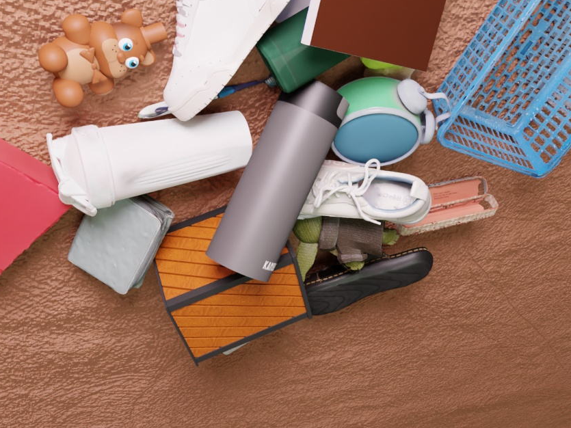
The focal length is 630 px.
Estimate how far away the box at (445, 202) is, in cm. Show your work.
Edge pixels: (387, 225), (495, 199)
Real size parallel to the image plane ≈ 18.1 cm
Size in pixels = √((495 − 387)² + (225 − 199)²) = 111 px
Depth = focal length × real size ÷ size in pixels = 630 × 18.1 ÷ 111 = 102.7 cm
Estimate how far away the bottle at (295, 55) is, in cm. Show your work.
Edge pixels: (284, 92), (346, 54)
Real size parallel to the image plane ≈ 8.2 cm
Size in pixels = √((346 − 284)² + (92 − 54)²) = 73 px
Depth = focal length × real size ÷ size in pixels = 630 × 8.2 ÷ 73 = 70.8 cm
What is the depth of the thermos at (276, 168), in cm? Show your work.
Edge pixels: (320, 81), (232, 271)
Real size parallel to the image plane ≈ 25.1 cm
Size in pixels = √((320 − 232)² + (271 − 81)²) = 209 px
Depth = focal length × real size ÷ size in pixels = 630 × 25.1 ÷ 209 = 75.7 cm
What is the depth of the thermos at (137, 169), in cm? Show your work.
Edge pixels: (57, 178), (250, 130)
Real size parallel to the image plane ≈ 23.3 cm
Size in pixels = √((250 − 57)² + (178 − 130)²) = 199 px
Depth = focal length × real size ÷ size in pixels = 630 × 23.3 ÷ 199 = 73.8 cm
